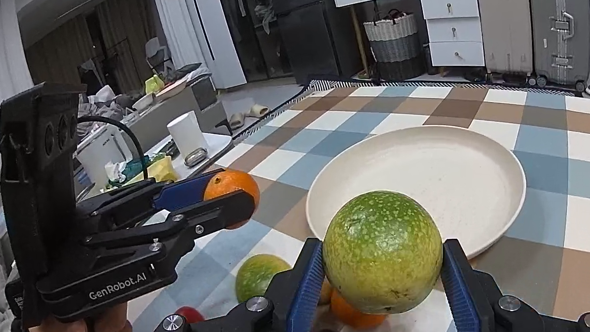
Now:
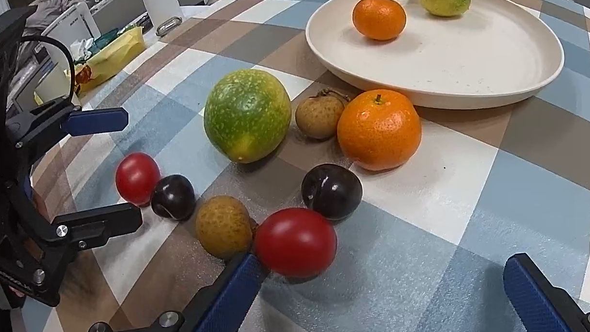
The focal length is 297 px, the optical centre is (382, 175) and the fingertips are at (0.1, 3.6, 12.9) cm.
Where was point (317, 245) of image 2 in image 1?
out of view
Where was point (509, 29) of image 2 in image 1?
[484, 164]
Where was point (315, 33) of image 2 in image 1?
[314, 209]
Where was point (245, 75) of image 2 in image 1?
[260, 264]
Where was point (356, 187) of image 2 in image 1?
out of view
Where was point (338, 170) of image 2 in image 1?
out of view
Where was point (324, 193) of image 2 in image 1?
out of view
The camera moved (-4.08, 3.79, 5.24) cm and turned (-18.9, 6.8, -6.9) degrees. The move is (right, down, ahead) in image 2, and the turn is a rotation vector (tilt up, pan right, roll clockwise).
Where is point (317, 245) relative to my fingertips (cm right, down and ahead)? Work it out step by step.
Match in image 1: out of view, so can't triangulate
Depth by eye: about 10.4 cm
Right of the camera = (x - centre x) * depth / focal length = (317 - 382) * 10.4 / 297 = -2.3 cm
Down from the camera = (y - centre y) * depth / focal length = (245 - 175) * 10.4 / 297 = 2.5 cm
From the fingertips = (right, down, depth) - fingertips = (-2.3, 2.5, 10.4) - (0.1, 3.6, 12.9) = (-2.4, -1.1, -2.5) cm
If I closed now, would that point be between the fingertips? maybe
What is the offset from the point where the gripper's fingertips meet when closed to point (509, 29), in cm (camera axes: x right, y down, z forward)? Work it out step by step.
Match in image 1: (484, 164)
Lens distortion: too large to triangulate
Depth by eye: about 23.1 cm
Right of the camera: about 11.7 cm
Down from the camera: about -13.4 cm
From the fingertips = (right, down, depth) - fingertips = (11.7, -13.4, 23.1) - (0.1, 3.6, 12.9) = (11.6, -17.0, 10.2) cm
If I closed now, would that point be between the fingertips? no
